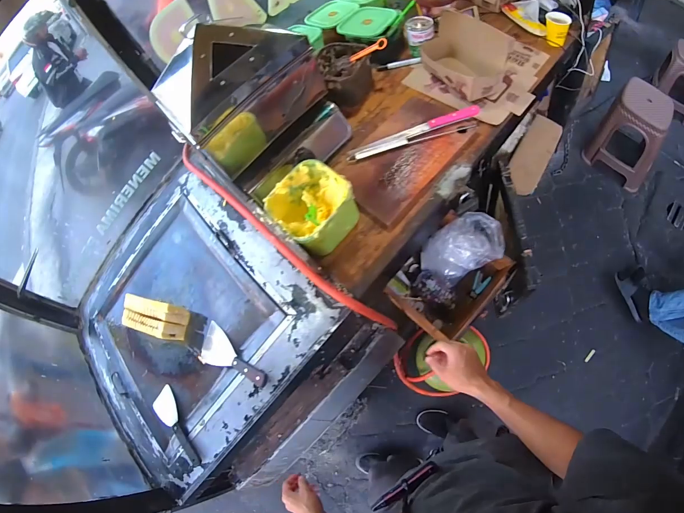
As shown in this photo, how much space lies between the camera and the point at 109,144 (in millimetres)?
1791

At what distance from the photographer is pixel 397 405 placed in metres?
1.38

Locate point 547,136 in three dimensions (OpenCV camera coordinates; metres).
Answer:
(0.730, -0.430, 1.036)

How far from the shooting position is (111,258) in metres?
0.94

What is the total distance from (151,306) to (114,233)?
14.27 inches

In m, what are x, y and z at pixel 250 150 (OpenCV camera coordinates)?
(-0.217, -0.237, 0.757)

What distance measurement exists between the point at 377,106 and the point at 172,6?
60.1 cm

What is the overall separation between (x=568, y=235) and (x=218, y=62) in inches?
61.94

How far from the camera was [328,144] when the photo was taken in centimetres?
75.9

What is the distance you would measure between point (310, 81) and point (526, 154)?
79.2 centimetres

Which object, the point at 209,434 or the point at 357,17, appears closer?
the point at 209,434

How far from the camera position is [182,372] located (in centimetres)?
75.2

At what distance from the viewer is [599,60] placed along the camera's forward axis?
1.02 m

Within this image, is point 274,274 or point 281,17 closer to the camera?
point 274,274

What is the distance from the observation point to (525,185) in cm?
104.3

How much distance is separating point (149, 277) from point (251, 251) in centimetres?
37.7

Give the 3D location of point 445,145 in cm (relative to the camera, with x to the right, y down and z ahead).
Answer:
(22.0, -23.9, 69.5)

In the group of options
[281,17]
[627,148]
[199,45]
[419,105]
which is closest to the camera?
[199,45]

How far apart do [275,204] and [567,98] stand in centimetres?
124.1

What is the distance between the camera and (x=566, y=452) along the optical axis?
334 mm

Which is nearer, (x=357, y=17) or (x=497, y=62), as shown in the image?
(x=497, y=62)

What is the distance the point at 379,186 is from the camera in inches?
27.59

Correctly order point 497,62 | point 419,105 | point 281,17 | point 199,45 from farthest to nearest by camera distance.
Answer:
point 281,17
point 419,105
point 497,62
point 199,45
